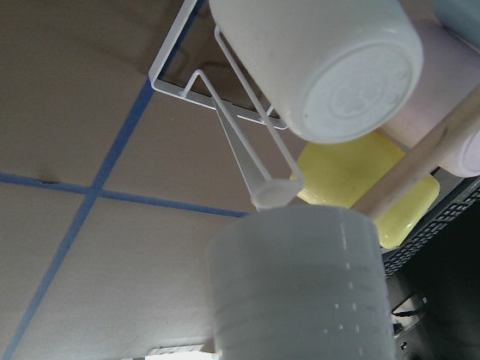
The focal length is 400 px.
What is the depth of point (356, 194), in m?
0.253
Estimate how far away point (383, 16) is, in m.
0.129
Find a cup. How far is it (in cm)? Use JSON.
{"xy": [302, 322], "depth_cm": 11.3}
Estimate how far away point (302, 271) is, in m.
0.117
